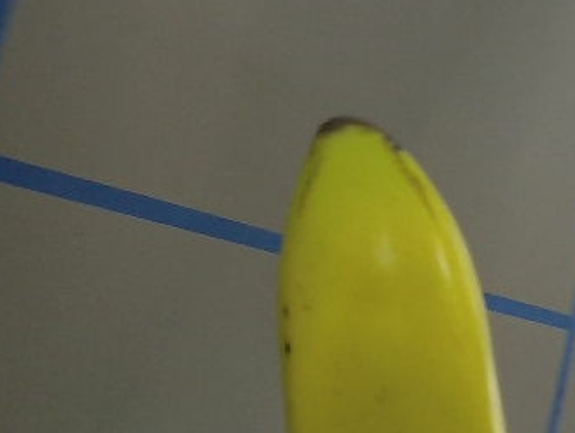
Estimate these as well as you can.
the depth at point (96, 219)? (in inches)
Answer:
13.4 inches
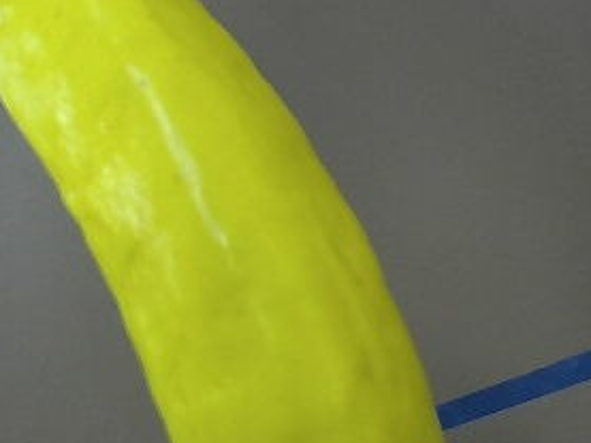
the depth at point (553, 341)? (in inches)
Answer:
15.1 inches
